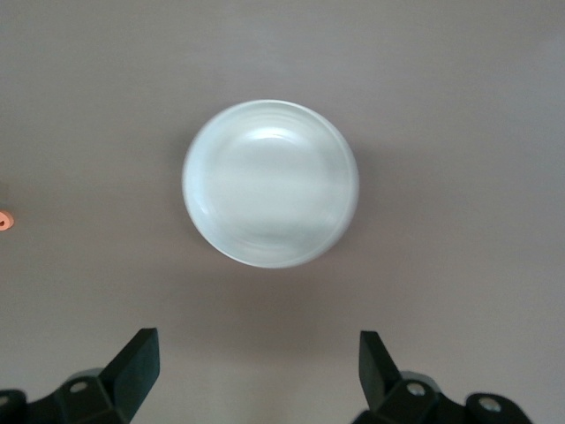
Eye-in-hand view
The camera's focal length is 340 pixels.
**How far apart, point to point, are the surface at 505,377 and the surface at 161,187? Report lengths in mm. No need to be exact. Number only.**
553

**Let me know whether the surface at 500,100 is farther from the camera than 770 millimeters. Return a boolean.**
False

**depth of the surface at 116,102
Report lengths in mm. No need to be exact. Number only.**
391

**Could you estimate how far the surface at 505,377 is from the camera? Report lengths in mm. No need to be exact. Number only.**
496

